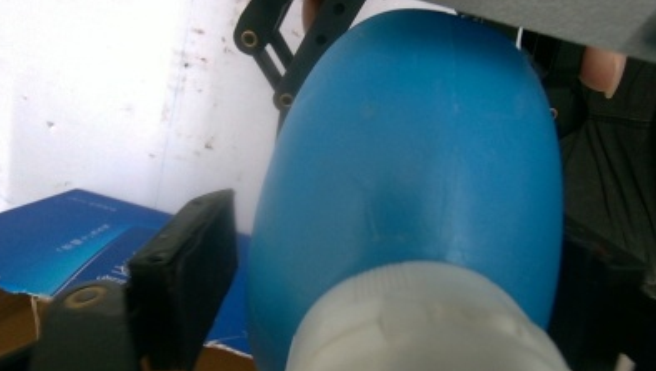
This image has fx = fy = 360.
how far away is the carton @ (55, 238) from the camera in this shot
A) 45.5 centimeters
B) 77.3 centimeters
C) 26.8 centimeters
C
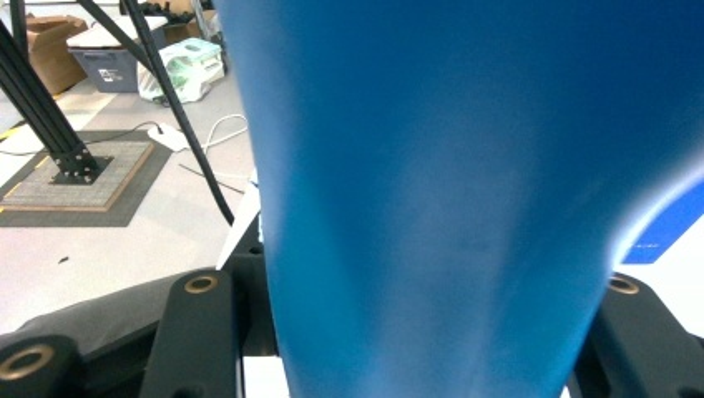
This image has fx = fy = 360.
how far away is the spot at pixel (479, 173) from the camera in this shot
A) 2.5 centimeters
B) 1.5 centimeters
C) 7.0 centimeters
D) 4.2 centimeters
D
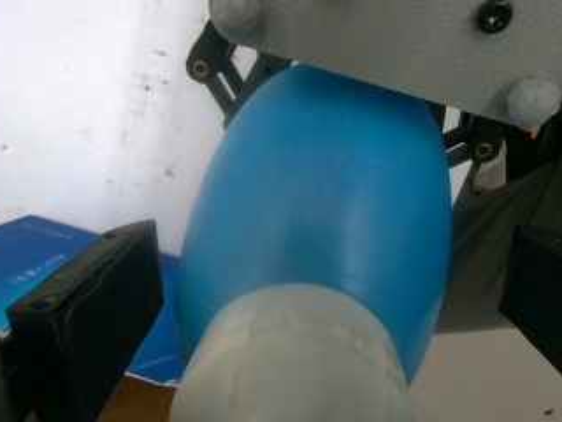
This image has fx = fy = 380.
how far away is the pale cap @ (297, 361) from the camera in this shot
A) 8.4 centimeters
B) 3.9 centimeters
B
